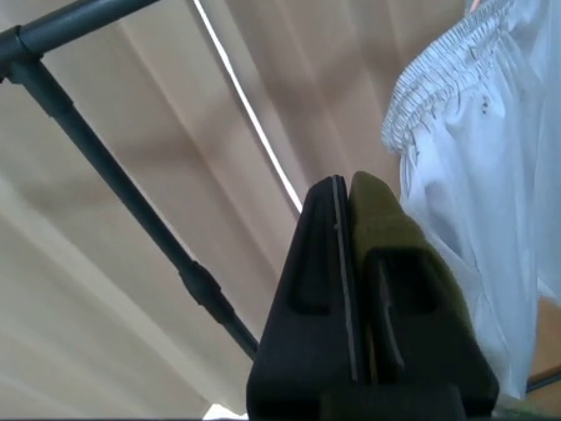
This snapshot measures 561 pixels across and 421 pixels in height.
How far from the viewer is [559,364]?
39.44 inches

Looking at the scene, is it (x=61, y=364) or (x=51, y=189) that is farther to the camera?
(x=61, y=364)

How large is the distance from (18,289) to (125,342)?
0.895 feet

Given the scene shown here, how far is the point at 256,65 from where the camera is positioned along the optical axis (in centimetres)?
61.3

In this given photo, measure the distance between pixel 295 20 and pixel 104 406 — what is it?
1.15m

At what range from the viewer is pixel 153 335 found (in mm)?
998

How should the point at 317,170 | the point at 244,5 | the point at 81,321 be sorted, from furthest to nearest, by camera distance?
the point at 81,321 > the point at 317,170 > the point at 244,5

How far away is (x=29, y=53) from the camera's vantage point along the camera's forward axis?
0.34 metres

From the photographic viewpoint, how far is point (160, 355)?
3.555 feet

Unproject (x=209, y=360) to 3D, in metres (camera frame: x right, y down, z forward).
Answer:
(-0.184, 0.393, 1.087)

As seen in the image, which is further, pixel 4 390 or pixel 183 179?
pixel 4 390

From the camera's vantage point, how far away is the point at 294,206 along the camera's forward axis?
2.595 ft

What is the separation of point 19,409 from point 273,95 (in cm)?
111.5

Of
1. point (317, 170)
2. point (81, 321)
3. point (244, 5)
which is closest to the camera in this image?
point (244, 5)

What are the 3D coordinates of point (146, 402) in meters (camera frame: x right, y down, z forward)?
(-0.385, 0.559, 1.218)

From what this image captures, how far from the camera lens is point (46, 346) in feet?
3.34

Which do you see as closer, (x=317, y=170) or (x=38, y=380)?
(x=317, y=170)

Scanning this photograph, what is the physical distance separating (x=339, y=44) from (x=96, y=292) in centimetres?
70.7

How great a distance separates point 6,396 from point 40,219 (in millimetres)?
697

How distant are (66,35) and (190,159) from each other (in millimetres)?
404

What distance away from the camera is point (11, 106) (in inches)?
25.03

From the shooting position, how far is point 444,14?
1.948 ft

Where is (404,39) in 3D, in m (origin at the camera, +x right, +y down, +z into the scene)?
(0.191, -0.265, 0.615)
